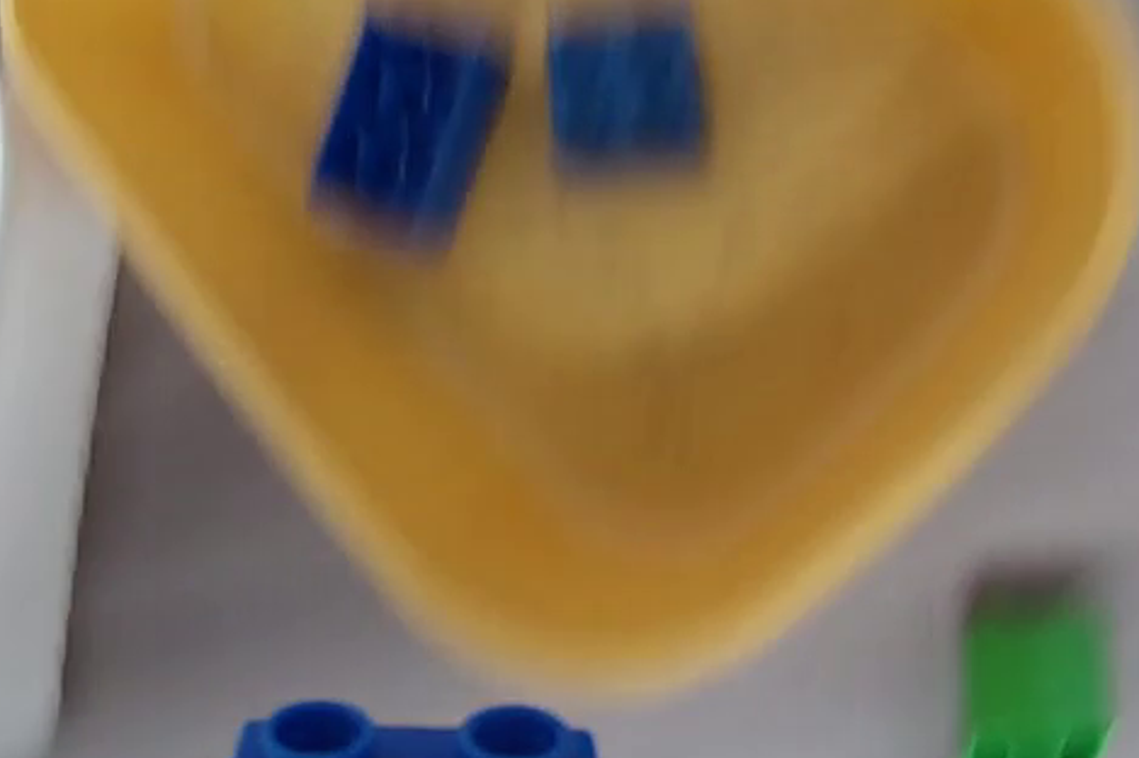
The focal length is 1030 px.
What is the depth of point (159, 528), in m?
0.29
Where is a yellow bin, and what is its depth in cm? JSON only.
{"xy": [613, 433], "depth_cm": 22.5}
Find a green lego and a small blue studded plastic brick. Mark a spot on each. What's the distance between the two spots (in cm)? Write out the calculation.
Green lego: pixel (1038, 696), depth: about 16.6 cm
Small blue studded plastic brick: pixel (416, 105), depth: about 22.0 cm
Offset in the image plane: about 17.2 cm
Depth offset = 22.0 - 16.6 = 5.4 cm
Straight-line distance = sqrt(offset in the image plane^2 + depth offset^2) = sqrt(17.2^2 + 5.4^2) = 18.0 cm
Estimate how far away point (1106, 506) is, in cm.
18.0
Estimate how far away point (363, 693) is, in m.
0.26
